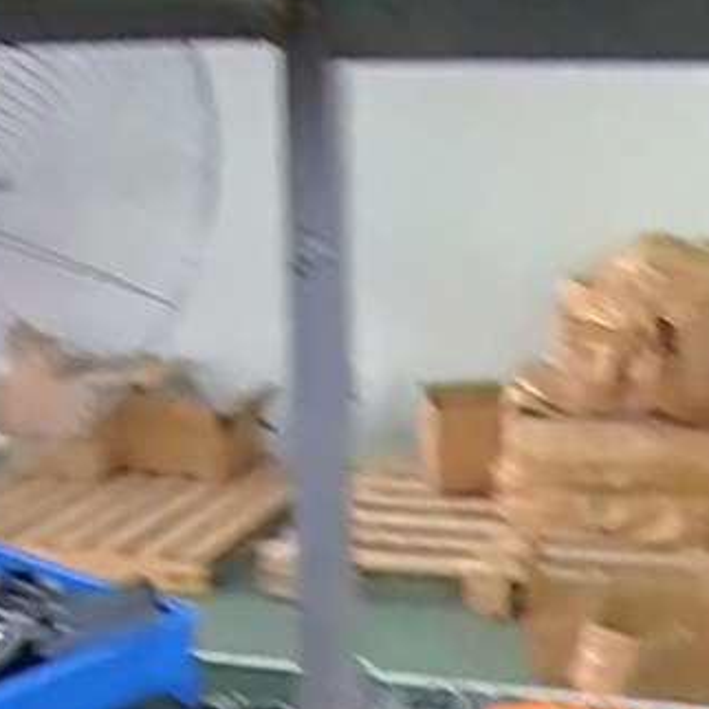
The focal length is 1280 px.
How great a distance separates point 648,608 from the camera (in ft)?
8.53

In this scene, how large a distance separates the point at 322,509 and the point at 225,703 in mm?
313

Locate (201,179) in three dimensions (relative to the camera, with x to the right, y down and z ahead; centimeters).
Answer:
(-21.7, -25.1, 190.0)

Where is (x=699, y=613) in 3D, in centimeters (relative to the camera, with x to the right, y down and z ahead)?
(70.8, 53.3, 256.6)

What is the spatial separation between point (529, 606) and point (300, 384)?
6.984 feet

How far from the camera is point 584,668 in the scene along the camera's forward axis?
7.700 feet

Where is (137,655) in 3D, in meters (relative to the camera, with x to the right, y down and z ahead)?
(-0.174, 0.244, 1.051)

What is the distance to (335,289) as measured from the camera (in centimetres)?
73.9

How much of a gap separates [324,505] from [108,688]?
33.5 centimetres

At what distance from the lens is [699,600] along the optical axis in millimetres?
2575

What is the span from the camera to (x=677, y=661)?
6.822 ft

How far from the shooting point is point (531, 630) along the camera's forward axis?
2739 millimetres

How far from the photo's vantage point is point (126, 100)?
5.625 ft

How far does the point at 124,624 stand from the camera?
102.0cm

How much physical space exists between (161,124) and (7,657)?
3.147ft

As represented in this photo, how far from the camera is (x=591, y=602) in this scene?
2.67 meters
